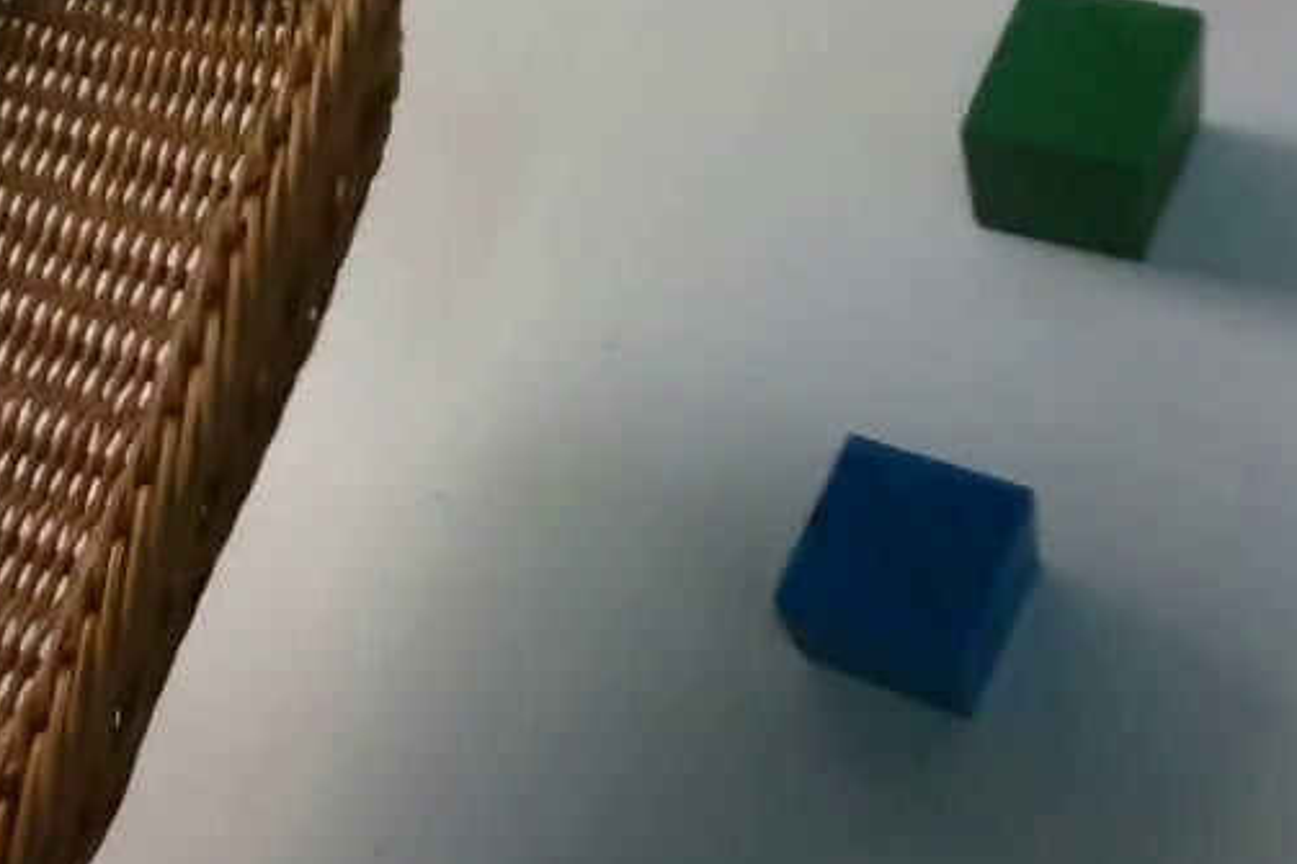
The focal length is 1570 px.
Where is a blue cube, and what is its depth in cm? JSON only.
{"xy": [908, 571], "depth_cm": 39.6}
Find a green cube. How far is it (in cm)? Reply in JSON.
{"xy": [1086, 114], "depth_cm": 42.6}
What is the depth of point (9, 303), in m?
0.354
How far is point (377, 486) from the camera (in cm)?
52.1
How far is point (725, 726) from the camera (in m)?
0.452
